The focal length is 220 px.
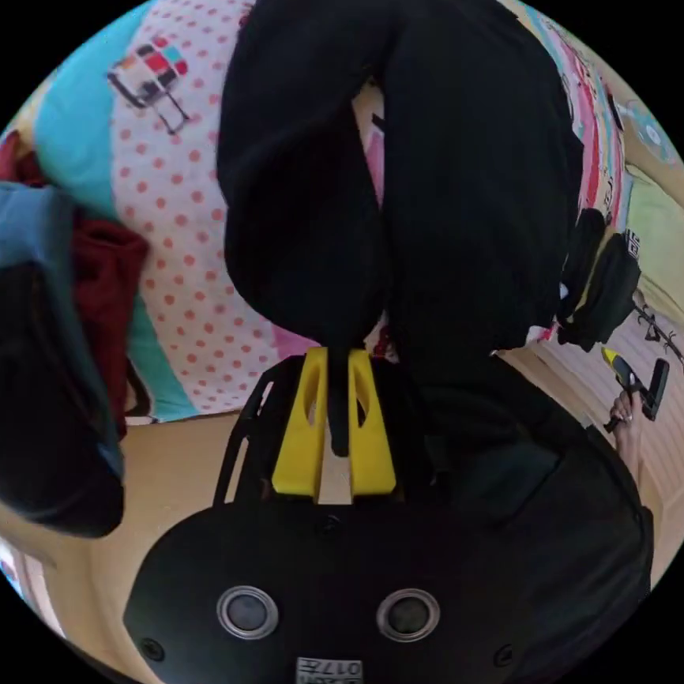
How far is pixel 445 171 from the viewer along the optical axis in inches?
6.01

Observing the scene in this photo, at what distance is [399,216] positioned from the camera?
172mm

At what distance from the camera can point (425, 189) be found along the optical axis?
6.31 inches

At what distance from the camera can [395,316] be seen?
0.23m

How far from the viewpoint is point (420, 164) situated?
0.484 feet

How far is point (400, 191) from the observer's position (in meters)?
0.16

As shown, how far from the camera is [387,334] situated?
25.1 cm

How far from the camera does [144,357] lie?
16.2 centimetres

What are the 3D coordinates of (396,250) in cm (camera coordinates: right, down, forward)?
(5.0, -8.3, 19.1)

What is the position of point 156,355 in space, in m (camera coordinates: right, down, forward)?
(-0.176, 0.010, 0.168)

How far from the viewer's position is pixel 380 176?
15.2 cm
